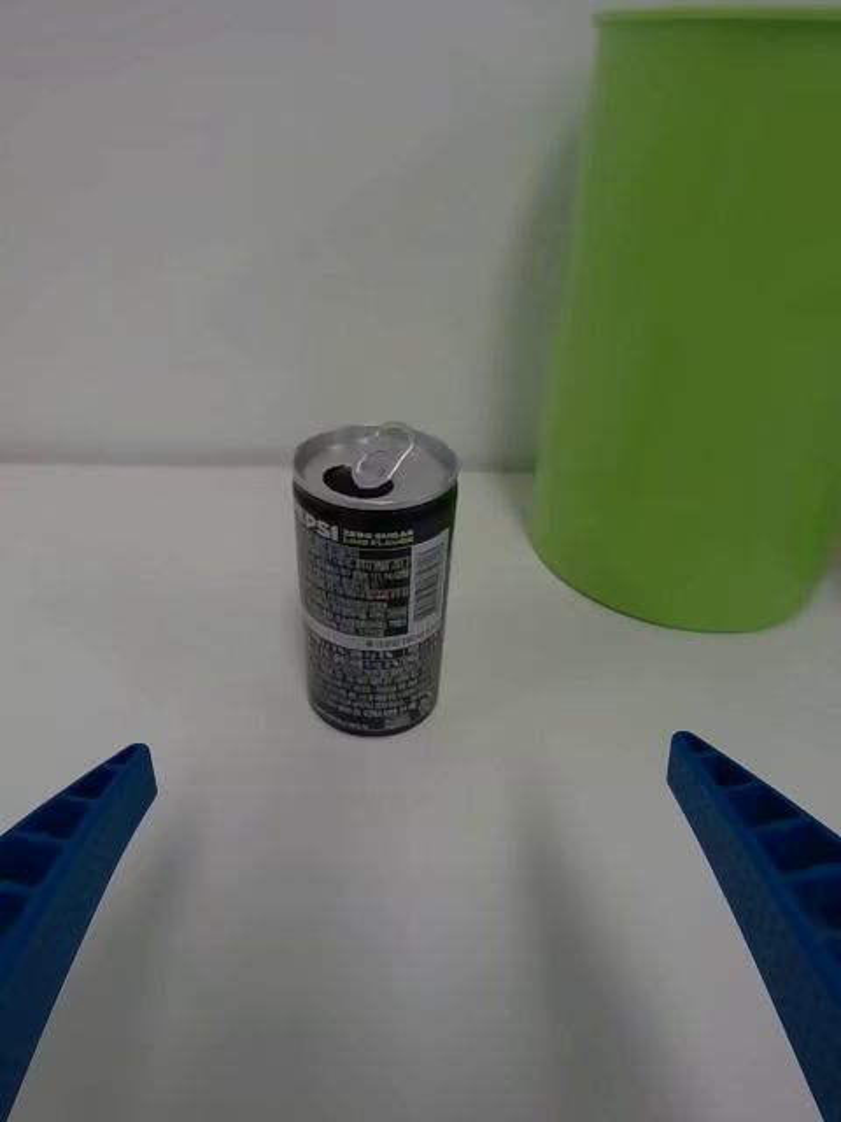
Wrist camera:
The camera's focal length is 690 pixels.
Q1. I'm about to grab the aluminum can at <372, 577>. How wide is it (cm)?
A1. 5.0

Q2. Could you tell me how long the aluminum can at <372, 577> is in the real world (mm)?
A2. 113

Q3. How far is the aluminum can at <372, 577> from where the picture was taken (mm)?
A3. 211

